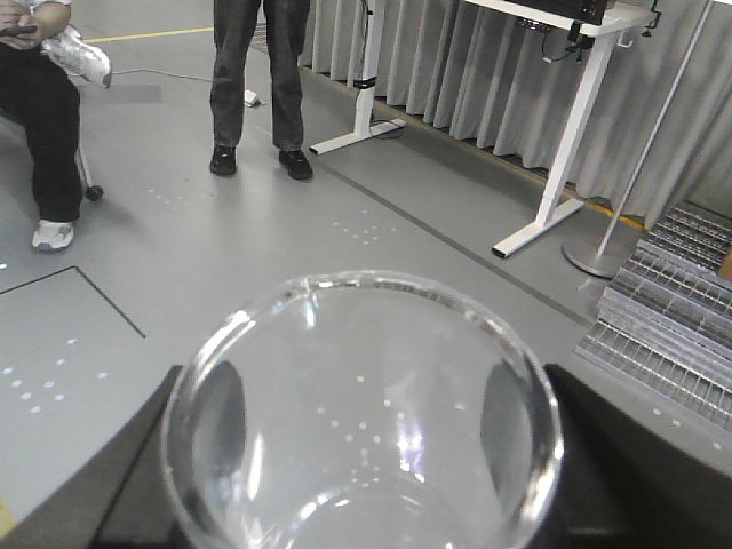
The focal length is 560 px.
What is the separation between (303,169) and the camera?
2.474 metres

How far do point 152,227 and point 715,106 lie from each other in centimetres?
216.8

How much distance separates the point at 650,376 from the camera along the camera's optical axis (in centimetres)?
173.0

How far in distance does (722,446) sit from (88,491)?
6.050ft

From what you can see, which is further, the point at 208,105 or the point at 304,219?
the point at 208,105

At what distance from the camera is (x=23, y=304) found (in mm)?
1647

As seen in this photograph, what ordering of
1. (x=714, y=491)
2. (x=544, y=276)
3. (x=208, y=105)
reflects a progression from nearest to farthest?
(x=714, y=491) < (x=544, y=276) < (x=208, y=105)

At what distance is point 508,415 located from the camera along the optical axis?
105mm

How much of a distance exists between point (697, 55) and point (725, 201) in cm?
63.1

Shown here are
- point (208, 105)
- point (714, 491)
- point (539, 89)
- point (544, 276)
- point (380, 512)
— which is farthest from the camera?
point (208, 105)

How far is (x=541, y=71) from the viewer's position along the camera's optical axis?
2.569 meters

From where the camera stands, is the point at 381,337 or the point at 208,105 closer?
the point at 381,337

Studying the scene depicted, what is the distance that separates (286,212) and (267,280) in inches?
17.68

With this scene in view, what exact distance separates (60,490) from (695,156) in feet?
8.825

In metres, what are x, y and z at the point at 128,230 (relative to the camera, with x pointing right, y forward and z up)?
(-0.832, 2.012, 0.088)

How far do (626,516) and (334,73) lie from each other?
11.814ft

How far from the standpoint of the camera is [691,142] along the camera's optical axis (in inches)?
88.99

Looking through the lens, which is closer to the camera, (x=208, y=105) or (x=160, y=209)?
(x=160, y=209)

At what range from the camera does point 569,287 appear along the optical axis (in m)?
2.067

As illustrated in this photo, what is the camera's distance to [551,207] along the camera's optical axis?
2288 millimetres

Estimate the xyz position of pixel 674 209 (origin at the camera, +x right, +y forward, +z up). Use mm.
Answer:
(1218, 2239, 179)

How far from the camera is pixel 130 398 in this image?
142.1 cm

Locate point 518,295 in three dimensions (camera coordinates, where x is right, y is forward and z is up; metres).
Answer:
(0.541, 1.984, -0.142)
